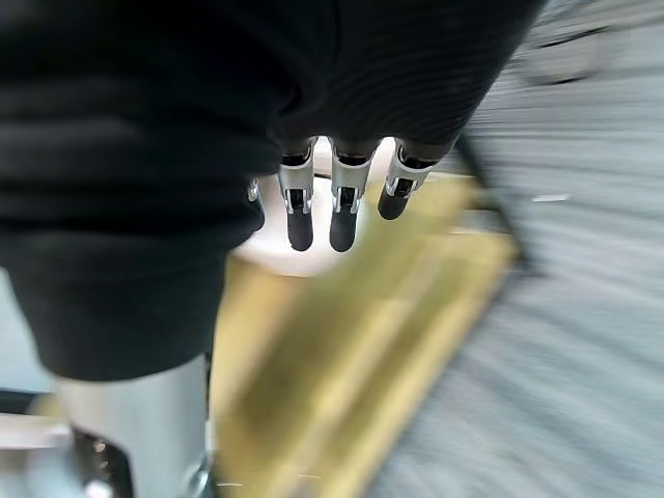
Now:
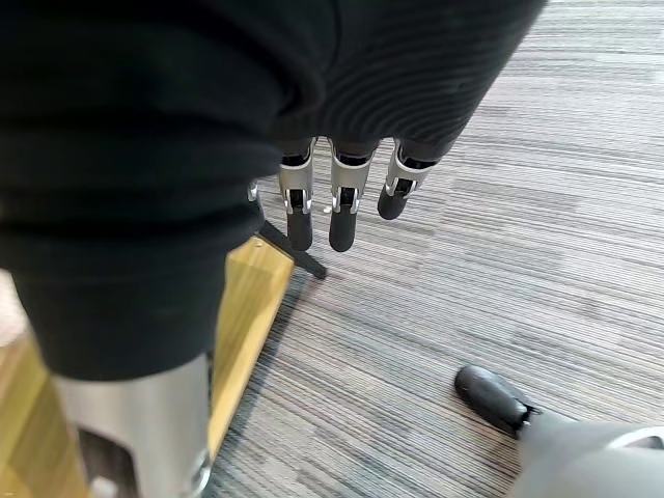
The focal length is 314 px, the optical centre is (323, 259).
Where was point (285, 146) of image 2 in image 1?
on the gripper
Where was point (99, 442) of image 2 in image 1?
on the gripper
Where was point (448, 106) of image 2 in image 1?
on the gripper
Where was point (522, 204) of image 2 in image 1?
out of view
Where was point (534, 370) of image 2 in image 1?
out of view
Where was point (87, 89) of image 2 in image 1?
on the gripper
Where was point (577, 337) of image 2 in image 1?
out of view
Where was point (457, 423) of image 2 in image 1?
out of view
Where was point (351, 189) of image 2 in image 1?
on the gripper
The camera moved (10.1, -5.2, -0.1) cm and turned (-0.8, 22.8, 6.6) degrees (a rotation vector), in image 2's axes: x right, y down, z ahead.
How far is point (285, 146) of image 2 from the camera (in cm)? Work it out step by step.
Match in image 1: it moves with the camera, so can't triangulate
Depth ≈ 8.4 cm
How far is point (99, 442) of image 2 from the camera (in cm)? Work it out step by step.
Match in image 1: it moves with the camera, so can't triangulate
Depth ≈ 4.8 cm
